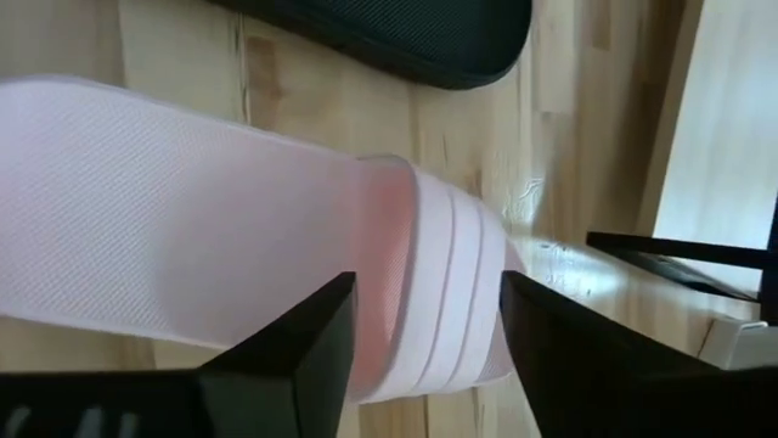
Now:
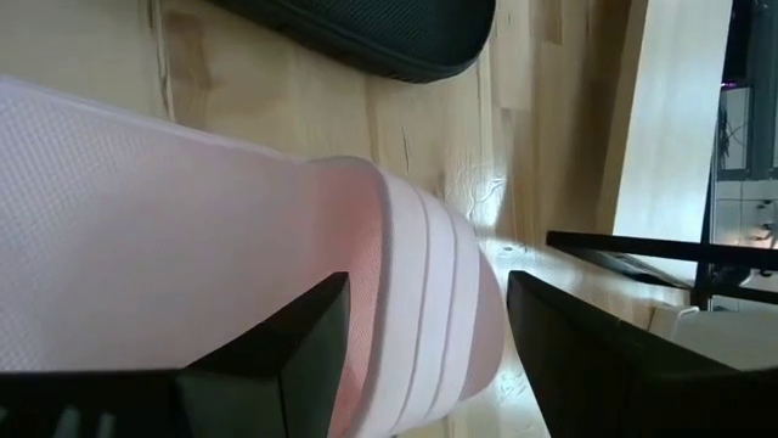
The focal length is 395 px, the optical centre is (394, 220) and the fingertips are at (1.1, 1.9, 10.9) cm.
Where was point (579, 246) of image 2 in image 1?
[621, 247]
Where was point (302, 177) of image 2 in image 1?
[348, 172]
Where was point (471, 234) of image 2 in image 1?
[499, 232]
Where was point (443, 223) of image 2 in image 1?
[470, 221]
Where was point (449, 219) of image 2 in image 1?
[477, 218]
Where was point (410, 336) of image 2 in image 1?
[430, 322]
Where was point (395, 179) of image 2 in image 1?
[428, 177]
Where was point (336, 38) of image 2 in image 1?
[383, 54]
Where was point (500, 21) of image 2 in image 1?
[542, 29]
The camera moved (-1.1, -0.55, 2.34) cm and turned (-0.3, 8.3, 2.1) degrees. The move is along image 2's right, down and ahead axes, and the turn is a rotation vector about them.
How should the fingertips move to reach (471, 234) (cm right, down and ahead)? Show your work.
Match in image 1: (499, 232)
Lens distortion: small
Without the rotation = (499, 232) rotated by (0.3, -8.3, -2.1) degrees = (440, 227)
Parallax in x = 440 - 471 = -31 px
Pixels from centre = 440 - 394 = 46 px
Depth = (focal length * move right - pixels from centre * move ahead) / parallax = (395 * (-1.1) - 46 * 2.34) / (-31) = (-434.5 - 107.64) / (-31) = -542.14 / (-31) = 17.5 cm
Right of the camera = (x - centre x) * depth / focal length = (471 - 394) * 17.5 / 395 = 3.4 cm
Down from the camera = (y - centre y) * depth / focal length = (234 - 220) * 17.5 / 395 = 0.6 cm
From the fingertips = (right, down, depth) - fingertips = (3.4, 0.6, 17.5) - (1.1, 1.9, 10.9) = (2.3, -1.3, 6.6) cm
Would closing now pinch that exact spot? no
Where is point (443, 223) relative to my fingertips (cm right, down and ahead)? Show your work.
Match in image 1: (470, 221)
Lens distortion: small
Without the rotation = (470, 221) rotated by (0.3, -8.3, -2.1) degrees = (412, 217)
Parallax in x = 412 - 443 = -31 px
Pixels from centre = 412 - 394 = 18 px
Depth = (focal length * move right - pixels from centre * move ahead) / parallax = (395 * (-1.1) - 18 * 2.34) / (-31) = (-434.5 - 42.12) / (-31) = -476.62 / (-31) = 15.4 cm
Right of the camera = (x - centre x) * depth / focal length = (443 - 394) * 15.4 / 395 = 1.9 cm
Down from the camera = (y - centre y) * depth / focal length = (223 - 220) * 15.4 / 395 = 0.1 cm
From the fingertips = (right, down, depth) - fingertips = (1.9, 0.1, 15.4) - (1.1, 1.9, 10.9) = (0.8, -1.8, 4.5) cm
Would closing now pinch that exact spot? no
